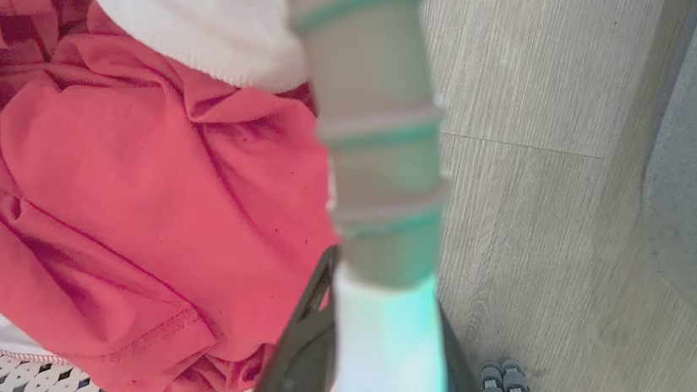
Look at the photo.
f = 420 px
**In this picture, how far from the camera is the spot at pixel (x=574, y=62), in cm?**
37

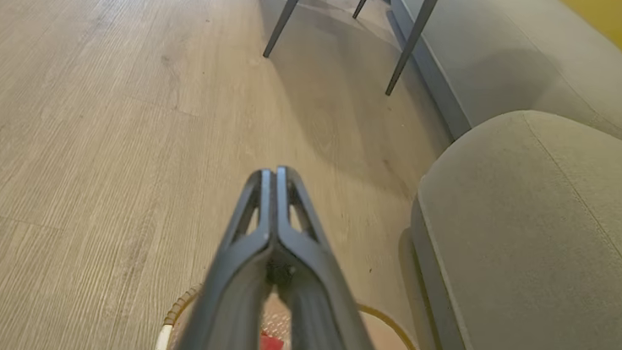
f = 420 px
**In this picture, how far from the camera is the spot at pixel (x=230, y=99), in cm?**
89

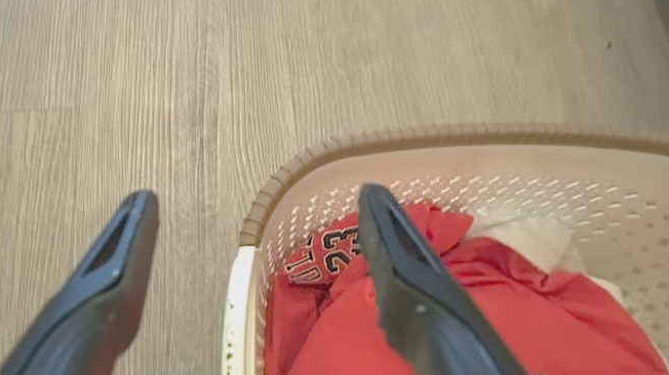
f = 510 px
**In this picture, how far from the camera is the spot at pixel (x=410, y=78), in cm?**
46

